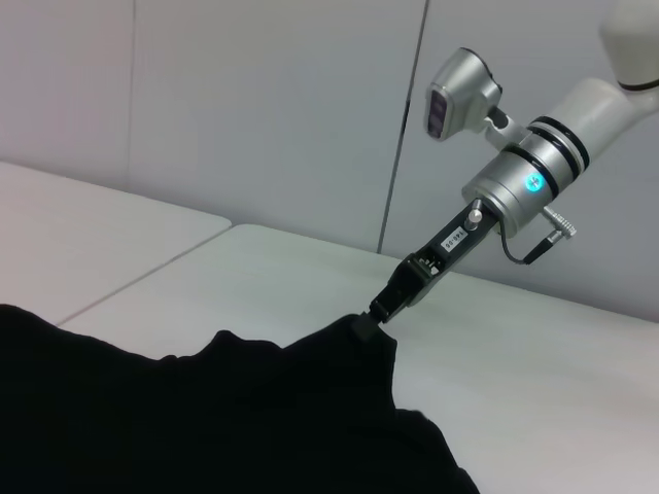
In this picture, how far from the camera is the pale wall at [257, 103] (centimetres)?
84.8 cm
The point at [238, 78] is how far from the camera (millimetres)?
844 mm
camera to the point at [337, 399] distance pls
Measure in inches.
18.4 in
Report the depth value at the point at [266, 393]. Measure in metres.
0.462 m
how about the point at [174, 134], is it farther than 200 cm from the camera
no
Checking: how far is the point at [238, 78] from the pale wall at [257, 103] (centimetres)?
4.1 cm
